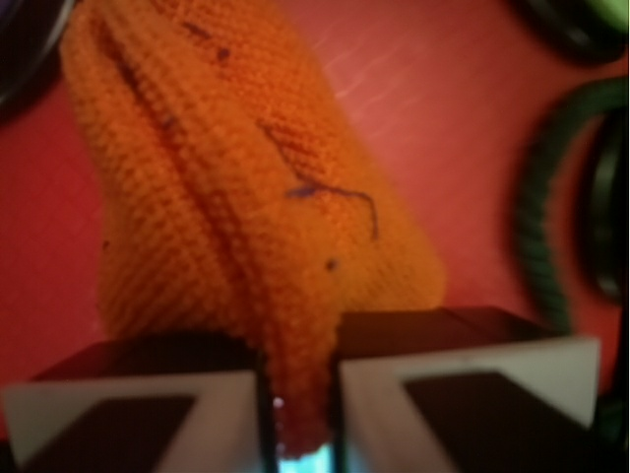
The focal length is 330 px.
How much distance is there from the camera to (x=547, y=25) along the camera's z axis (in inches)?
4.05

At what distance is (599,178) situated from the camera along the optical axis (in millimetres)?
108

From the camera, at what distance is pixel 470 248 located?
11.6 cm

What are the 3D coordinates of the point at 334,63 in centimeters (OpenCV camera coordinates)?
(1.1, -5.6, 10.1)

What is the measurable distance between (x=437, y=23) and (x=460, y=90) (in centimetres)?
2.4

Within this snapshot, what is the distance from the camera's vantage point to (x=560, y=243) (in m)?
0.121

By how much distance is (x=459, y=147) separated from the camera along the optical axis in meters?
0.111

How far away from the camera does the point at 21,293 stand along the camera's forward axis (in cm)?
9.6

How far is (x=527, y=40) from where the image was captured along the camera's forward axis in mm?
109

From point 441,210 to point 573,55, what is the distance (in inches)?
3.28

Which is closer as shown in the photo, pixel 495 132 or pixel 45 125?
pixel 45 125

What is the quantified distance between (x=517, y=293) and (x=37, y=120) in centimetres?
17.5

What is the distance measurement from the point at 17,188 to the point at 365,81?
114 mm

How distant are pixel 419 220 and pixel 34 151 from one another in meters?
0.125

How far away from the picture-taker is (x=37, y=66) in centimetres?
8.1

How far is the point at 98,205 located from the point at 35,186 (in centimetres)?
2.1

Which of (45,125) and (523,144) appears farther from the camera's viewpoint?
(523,144)

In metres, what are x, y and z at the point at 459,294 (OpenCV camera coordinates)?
(0.059, 0.020, 0.118)

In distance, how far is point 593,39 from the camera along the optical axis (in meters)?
0.101

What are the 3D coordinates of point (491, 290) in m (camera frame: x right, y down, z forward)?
(0.073, 0.018, 0.120)
